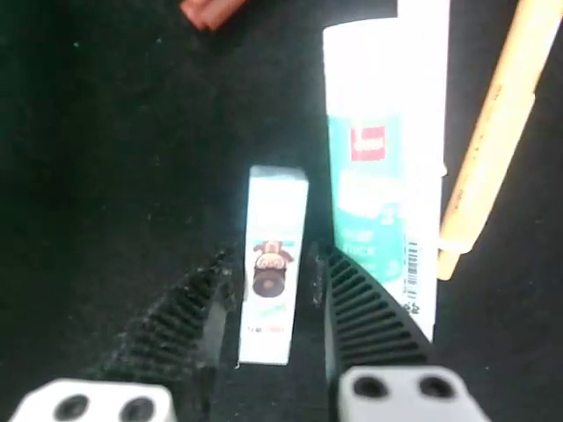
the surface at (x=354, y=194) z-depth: 4 in.
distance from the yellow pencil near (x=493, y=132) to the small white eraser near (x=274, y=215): 3 in.
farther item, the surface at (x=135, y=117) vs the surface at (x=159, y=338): The surface at (x=135, y=117).
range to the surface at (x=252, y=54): 4 in.
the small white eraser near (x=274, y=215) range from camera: 4 in.
